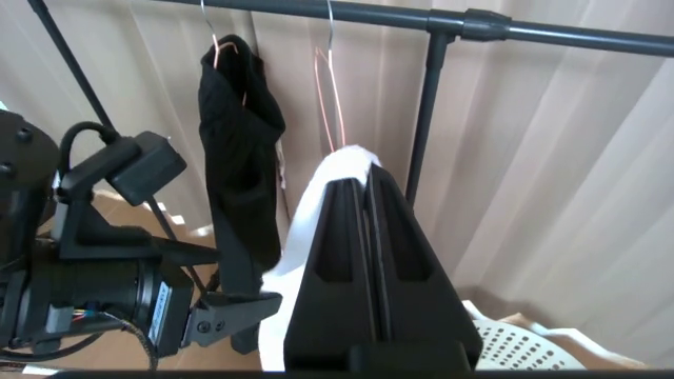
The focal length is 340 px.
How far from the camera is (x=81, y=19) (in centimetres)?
98.4

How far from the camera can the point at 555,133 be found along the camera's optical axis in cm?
74.1

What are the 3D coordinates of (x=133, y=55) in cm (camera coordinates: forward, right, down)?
(101.3, -61.3, -40.8)

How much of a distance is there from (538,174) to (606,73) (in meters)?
0.267

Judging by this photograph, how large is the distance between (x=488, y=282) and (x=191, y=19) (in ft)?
4.019

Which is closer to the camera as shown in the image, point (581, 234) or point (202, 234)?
point (581, 234)

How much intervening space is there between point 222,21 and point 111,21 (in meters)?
0.401

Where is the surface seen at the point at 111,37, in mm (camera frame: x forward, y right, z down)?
(997, -670, -455)

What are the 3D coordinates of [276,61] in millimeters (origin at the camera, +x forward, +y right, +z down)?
(849, -151, -322)

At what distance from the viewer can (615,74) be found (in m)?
0.623

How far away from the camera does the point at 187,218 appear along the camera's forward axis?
5.400 feet

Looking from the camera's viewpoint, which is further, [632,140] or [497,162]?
[497,162]

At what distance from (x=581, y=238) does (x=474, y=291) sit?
476 mm

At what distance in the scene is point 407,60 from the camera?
737mm

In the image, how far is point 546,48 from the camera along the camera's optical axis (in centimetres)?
64.2

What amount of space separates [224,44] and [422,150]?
14.92 inches

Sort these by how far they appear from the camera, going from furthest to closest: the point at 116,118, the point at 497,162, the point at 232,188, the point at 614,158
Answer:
the point at 116,118 > the point at 497,162 > the point at 614,158 > the point at 232,188

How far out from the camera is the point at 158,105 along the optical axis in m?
1.136

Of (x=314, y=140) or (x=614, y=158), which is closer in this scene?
(x=614, y=158)

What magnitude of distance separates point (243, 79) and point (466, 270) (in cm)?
98.1

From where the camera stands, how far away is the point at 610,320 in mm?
1098

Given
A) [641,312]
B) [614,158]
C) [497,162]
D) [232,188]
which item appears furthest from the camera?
[641,312]

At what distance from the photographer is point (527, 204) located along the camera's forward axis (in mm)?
905
